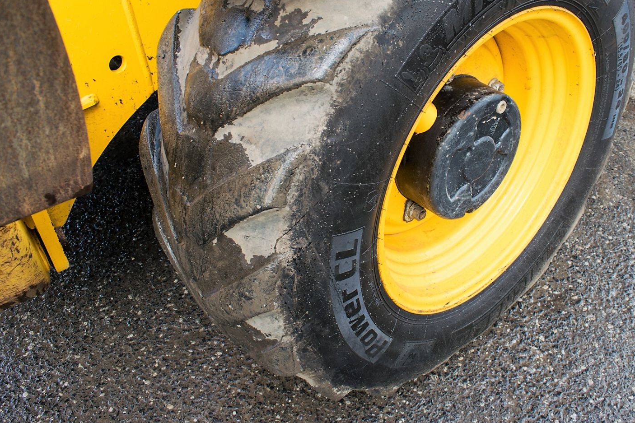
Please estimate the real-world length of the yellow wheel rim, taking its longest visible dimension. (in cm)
70
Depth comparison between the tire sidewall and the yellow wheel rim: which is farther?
yellow wheel rim
